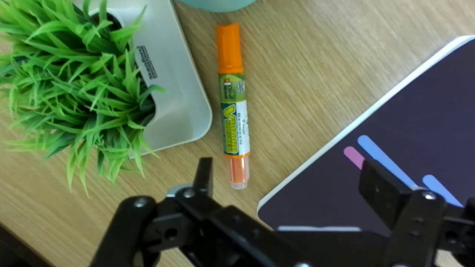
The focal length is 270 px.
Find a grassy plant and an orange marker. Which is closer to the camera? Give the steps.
Grassy plant: pixel (81, 105), depth ≈ 17.1 cm
Orange marker: pixel (233, 102), depth ≈ 20.0 cm
Depths: 17.1 < 20.0
Closer: grassy plant
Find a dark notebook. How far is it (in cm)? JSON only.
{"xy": [413, 132], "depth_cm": 19.9}
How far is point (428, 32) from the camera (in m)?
0.19
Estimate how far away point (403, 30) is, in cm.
18.8
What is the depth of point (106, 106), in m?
0.17
